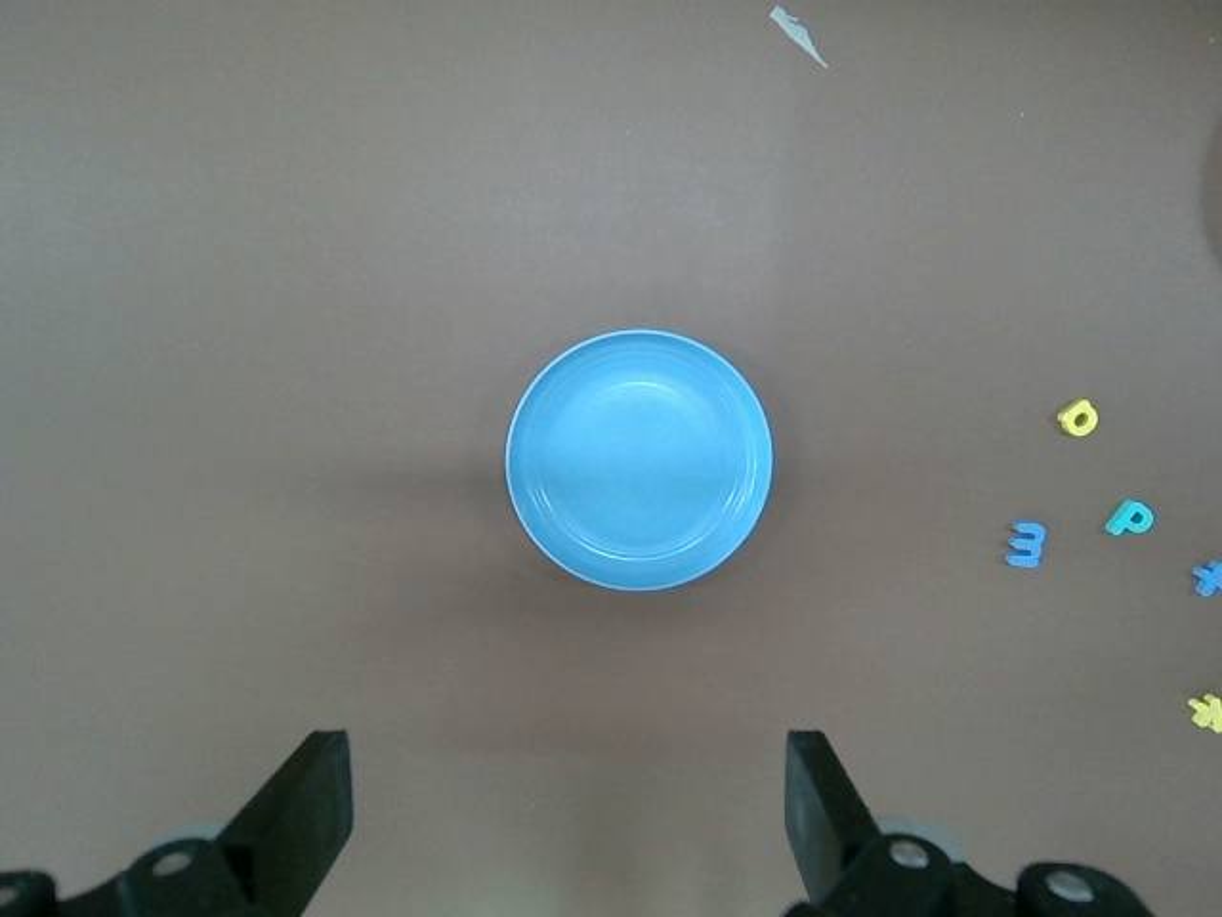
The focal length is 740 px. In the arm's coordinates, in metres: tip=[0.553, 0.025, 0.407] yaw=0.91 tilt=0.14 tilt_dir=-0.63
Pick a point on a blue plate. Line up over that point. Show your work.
Blue plate: pixel (638, 449)
Where the gripper would land: (600, 430)
Gap right in the image ~ 0.029 m
Gap up in the image ~ -0.016 m
Image right, in the arm's axes = (cos(yaw), sin(yaw)) = (cos(0.91), sin(0.91)) = (0.614, 0.790)
Image up, in the arm's axes = (-sin(yaw), cos(yaw)) = (-0.790, 0.614)
Move = gap right * image right + gap up * image up = 0.029 * (0.614, 0.790) + (-0.016) * (-0.790, 0.614) = (0.030, 0.013) m
Goal = tip + move = (0.553, 0.025) + (0.030, 0.013) = (0.583, 0.038) m
Distance to move = sqrt(0.030**2 + 0.013**2) = 0.033 m
Already lined up (within 0.02 m)? 0.033 >= 0.02, so no
